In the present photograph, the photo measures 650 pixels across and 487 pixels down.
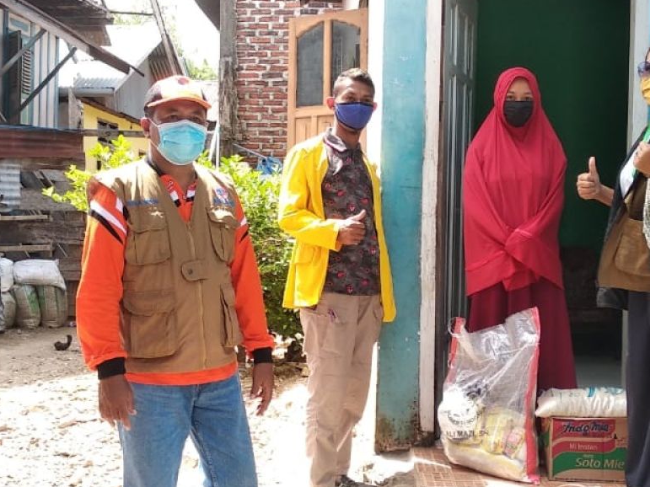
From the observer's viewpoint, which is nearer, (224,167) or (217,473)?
(217,473)

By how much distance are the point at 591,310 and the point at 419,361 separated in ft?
9.90

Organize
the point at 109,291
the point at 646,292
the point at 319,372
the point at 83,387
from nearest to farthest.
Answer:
1. the point at 109,291
2. the point at 646,292
3. the point at 319,372
4. the point at 83,387

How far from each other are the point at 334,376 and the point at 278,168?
5173 mm

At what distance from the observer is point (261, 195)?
6.86 meters

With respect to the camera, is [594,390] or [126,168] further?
[594,390]

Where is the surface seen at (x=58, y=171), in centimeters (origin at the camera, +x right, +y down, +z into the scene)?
(-434, -117, 1354)

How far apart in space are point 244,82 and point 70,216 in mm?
3151

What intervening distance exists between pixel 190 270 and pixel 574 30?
18.1 ft

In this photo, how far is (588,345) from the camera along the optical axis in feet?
23.2

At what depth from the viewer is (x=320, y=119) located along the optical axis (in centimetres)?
656

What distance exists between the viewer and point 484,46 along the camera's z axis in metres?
7.00

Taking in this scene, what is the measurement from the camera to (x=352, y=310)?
3879 mm

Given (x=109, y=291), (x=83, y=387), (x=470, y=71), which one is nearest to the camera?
(x=109, y=291)

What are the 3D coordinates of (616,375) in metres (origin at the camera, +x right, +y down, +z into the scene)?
(2.01, 0.91, 5.78)

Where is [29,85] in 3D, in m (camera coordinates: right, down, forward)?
(-5.12, -2.73, 14.39)

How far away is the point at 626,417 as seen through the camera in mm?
3665

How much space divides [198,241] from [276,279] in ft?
13.5

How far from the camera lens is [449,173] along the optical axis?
184 inches

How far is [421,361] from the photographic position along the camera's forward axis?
442 centimetres

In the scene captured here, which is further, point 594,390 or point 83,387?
point 83,387

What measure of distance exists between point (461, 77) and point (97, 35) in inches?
455

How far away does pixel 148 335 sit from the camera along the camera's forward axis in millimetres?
2531
